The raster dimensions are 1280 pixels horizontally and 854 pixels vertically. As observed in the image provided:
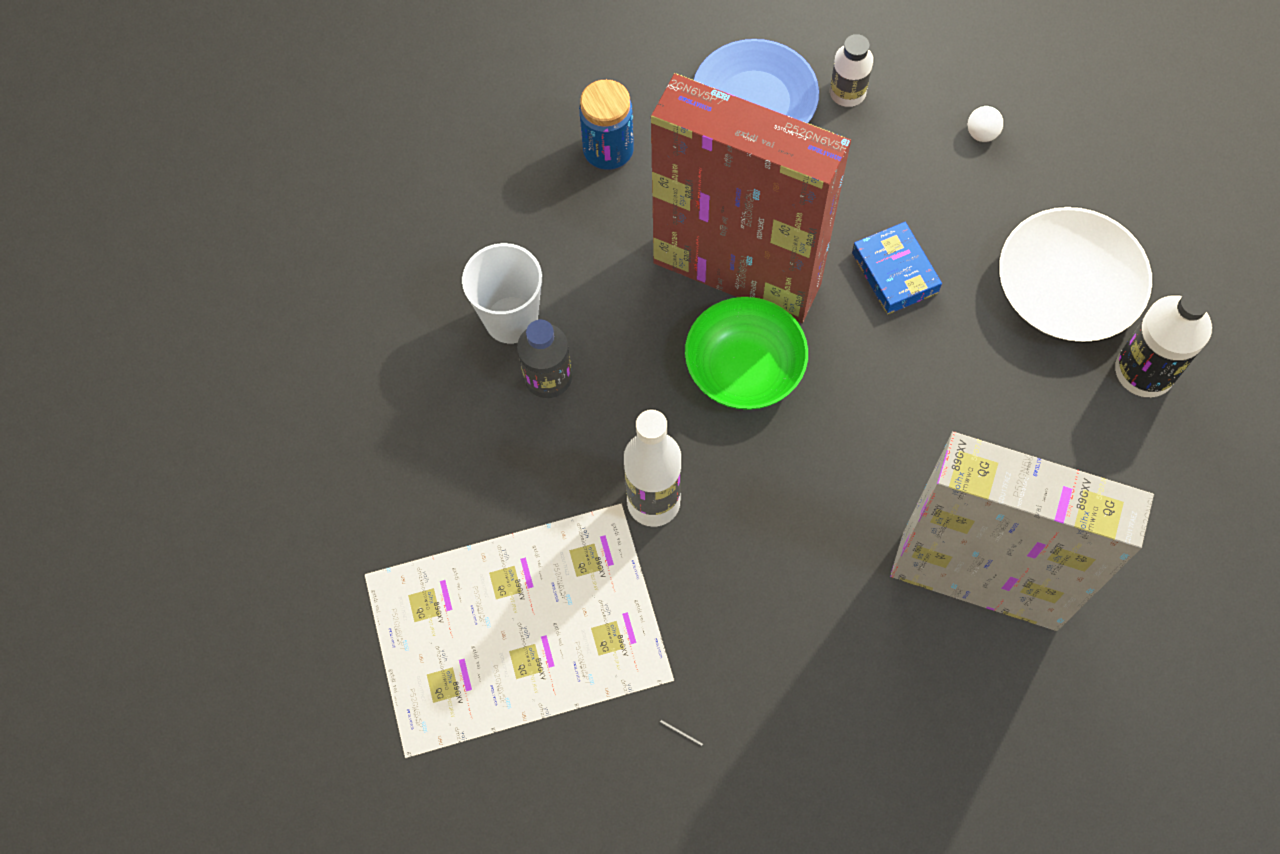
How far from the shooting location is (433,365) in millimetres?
1705

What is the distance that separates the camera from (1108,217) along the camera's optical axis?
1717 millimetres

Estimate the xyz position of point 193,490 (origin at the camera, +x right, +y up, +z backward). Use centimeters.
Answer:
(-51.0, -7.3, -165.1)

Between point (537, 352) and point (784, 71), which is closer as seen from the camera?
point (537, 352)

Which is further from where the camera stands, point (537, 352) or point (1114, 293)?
point (1114, 293)

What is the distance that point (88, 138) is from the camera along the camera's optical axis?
183.4 centimetres

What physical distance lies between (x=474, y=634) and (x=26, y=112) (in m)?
0.913

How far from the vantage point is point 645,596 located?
1594mm

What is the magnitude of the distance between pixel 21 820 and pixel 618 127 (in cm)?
101.1

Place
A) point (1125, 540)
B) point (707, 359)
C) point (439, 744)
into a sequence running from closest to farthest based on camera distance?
point (1125, 540) → point (439, 744) → point (707, 359)

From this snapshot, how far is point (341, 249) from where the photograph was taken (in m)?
1.766

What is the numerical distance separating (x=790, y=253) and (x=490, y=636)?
20.96 inches

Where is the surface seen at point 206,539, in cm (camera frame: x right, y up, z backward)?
(-48.9, -12.7, -162.9)

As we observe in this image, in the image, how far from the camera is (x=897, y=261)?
1716mm

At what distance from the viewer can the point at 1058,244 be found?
1.741 m

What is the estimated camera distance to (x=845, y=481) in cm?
164.1

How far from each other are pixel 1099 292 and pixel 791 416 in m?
0.403
